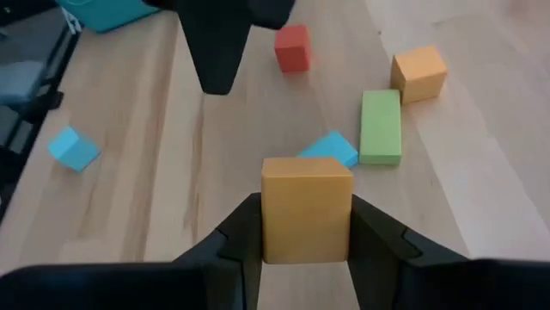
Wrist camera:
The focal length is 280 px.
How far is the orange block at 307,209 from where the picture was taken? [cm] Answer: 8.9 centimetres
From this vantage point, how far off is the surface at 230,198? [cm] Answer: 23.3 centimetres
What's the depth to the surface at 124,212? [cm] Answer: 25.6 centimetres
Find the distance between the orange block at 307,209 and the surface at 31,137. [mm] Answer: 417 millimetres
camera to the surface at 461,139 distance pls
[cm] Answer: 20.6 centimetres
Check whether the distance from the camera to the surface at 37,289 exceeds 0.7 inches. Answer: yep
